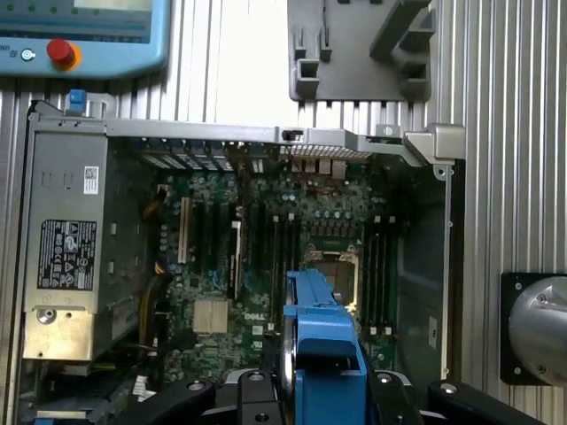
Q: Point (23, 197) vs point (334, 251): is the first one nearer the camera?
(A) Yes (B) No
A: A
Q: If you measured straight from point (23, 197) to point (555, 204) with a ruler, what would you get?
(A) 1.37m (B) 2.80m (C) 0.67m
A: C
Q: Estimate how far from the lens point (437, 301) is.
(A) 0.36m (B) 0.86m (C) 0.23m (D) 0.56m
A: A
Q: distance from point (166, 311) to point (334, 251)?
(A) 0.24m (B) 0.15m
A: A
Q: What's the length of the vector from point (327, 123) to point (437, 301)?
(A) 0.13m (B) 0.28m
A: B
